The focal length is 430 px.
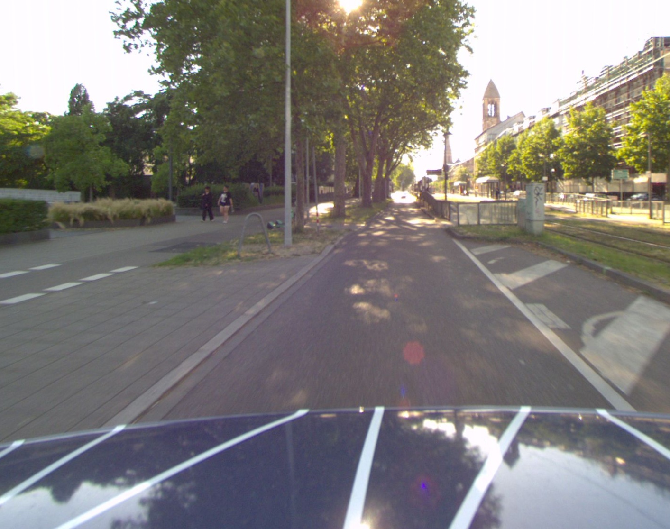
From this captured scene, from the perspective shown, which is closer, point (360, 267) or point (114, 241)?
point (360, 267)

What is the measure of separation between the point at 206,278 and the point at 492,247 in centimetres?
689

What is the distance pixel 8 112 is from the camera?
146 feet

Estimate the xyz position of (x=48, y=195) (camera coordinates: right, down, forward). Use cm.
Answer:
(-2446, -636, 3990)

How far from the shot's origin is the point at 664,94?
3339 centimetres

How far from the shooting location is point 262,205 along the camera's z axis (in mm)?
30127

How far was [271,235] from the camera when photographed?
15.1m

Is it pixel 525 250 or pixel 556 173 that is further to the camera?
pixel 556 173

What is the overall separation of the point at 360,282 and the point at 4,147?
47439 mm

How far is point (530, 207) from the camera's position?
1101 centimetres

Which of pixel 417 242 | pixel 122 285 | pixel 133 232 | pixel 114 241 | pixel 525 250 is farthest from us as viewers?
pixel 133 232

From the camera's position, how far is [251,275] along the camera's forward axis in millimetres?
8547

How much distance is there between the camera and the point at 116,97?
1767 inches

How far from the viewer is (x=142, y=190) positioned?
47516 mm

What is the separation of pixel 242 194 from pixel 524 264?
66.1 feet

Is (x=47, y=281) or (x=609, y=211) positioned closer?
(x=47, y=281)

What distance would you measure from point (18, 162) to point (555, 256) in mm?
49810

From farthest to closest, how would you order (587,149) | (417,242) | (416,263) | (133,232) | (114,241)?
(587,149) → (133,232) → (114,241) → (417,242) → (416,263)

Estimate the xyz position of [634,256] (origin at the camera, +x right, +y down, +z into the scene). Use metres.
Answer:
(7.22, -0.17, 9.72)

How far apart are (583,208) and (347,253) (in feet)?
67.3

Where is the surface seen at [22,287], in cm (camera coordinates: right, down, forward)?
(-488, 28, 760)

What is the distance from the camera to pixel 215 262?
9.64 m

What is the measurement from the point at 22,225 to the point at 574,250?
538 inches
